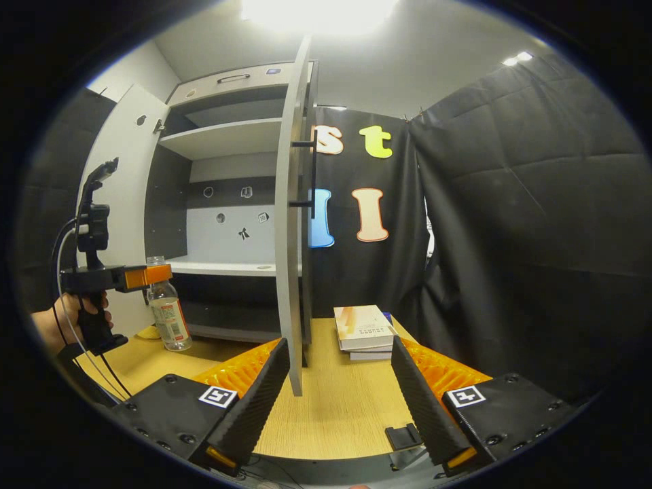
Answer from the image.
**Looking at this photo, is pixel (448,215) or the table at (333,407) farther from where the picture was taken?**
Pixel (448,215)

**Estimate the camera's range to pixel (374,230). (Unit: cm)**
101.9 cm

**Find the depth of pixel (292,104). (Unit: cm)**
25.1 cm

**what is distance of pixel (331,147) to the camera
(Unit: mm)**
1002 mm

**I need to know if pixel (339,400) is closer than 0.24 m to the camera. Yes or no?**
No

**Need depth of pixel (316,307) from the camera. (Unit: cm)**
99.5 cm

